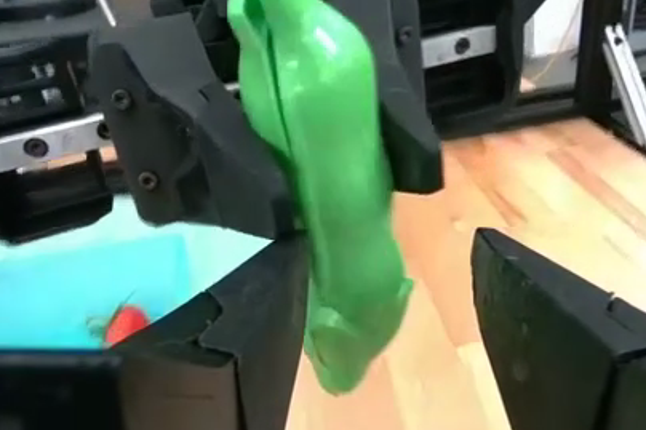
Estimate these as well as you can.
[request] The green pea pod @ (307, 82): offset from the fingertips, in the hand frame?
[reply] Move the gripper 0.017 m left, 0.036 m up and 0.001 m back.
